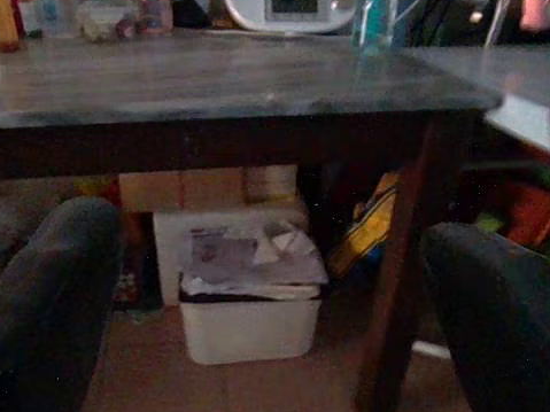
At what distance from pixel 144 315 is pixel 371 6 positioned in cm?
89.2

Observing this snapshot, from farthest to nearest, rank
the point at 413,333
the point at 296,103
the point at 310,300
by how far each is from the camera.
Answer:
the point at 310,300 > the point at 413,333 > the point at 296,103

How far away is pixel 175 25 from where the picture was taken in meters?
1.00

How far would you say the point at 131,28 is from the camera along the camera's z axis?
0.86 metres

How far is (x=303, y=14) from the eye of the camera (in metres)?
0.88

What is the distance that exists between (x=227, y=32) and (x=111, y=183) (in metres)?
0.45

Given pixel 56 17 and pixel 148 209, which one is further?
pixel 148 209

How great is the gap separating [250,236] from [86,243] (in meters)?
0.99

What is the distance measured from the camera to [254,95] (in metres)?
0.55

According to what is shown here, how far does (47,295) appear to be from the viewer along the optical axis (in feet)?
0.22

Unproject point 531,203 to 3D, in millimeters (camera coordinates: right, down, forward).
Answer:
(587, -6, 1117)

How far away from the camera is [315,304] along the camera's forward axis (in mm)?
1011

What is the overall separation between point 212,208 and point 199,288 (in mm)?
246

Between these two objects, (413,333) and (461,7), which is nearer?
(413,333)

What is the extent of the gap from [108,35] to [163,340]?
0.70m

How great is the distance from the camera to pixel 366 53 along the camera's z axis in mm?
784

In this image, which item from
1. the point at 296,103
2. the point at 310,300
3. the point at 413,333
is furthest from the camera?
the point at 310,300

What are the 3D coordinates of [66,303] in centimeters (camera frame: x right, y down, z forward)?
(-3.2, 1.5, 7.0)

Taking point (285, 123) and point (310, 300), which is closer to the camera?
point (285, 123)

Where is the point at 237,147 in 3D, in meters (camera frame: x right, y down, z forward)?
(-0.047, -0.073, 0.579)

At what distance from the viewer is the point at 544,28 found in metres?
0.85

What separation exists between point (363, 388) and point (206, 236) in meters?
0.46

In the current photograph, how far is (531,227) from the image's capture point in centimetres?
113.3
